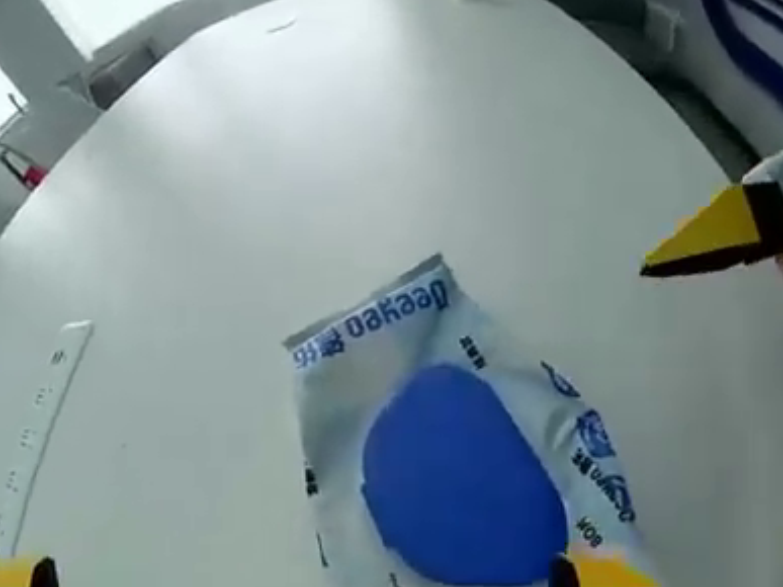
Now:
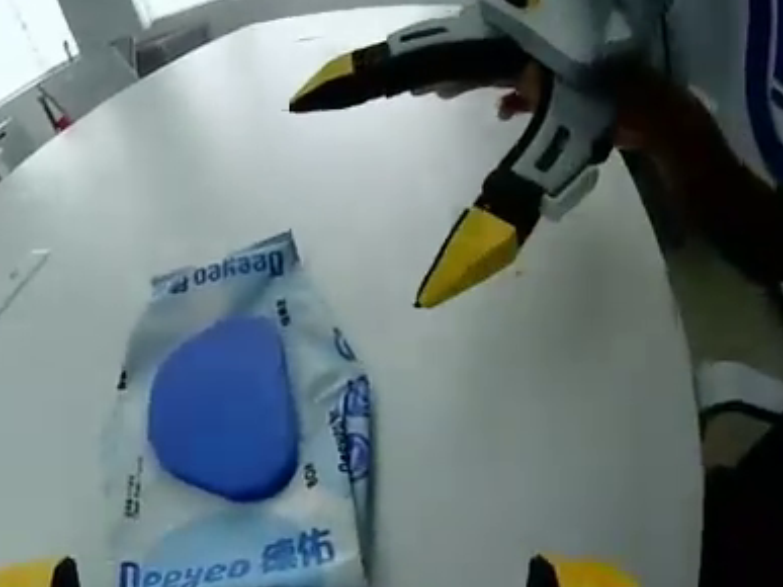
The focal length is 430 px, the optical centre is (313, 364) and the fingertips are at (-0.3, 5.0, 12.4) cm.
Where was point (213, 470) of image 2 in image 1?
[493, 562]
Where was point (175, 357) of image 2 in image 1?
[374, 438]
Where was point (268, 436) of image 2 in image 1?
[532, 503]
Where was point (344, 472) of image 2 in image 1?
[625, 521]
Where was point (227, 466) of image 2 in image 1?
[505, 553]
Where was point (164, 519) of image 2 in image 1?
out of view
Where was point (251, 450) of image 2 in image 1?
[525, 527]
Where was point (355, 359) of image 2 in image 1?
[575, 393]
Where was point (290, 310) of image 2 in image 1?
[480, 348]
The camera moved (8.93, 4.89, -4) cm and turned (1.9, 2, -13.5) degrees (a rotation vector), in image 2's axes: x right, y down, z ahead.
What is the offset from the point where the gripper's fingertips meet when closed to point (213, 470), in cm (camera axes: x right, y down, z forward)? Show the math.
Same point in image 1: (493, 562)
Lens distortion: too large to triangulate
Depth by eye ≈ 18.6 cm
Right of the camera ≈ -4.5 cm
Down from the camera ≈ 4.8 cm
From the fingertips = (right, down, depth) - fingertips = (-4.5, 4.8, 18.6) - (-0.3, 5.0, 12.4) = (-4.2, -0.2, 6.2) cm
If I closed now, would that point be between the fingertips? no
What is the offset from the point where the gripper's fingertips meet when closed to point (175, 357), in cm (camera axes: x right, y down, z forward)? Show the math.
Same point in image 1: (374, 438)
Lens distortion: small
Without the rotation = (374, 438) rotated by (-1.9, -2, 13.5) degrees = (339, 463)
Shift in x = 339 - 175 = 164 px
Pixels from centre = 339 - 313 = 26 px
Depth = (focal length * move right - pixels from centre * move ahead) / shift = (430 * 8.93 - 26 * (-4)) / 164 = (3839.9 - (-104)) / 164 = 3943.9 / 164 = 24.0 cm
Right of the camera ≈ -8.0 cm
Down from the camera ≈ -0.4 cm
From the fingertips = (right, down, depth) - fingertips = (-8.0, -0.4, 24.0) - (-0.3, 5.0, 12.4) = (-7.7, -5.4, 11.6) cm
If I closed now, would that point be between the fingertips? no
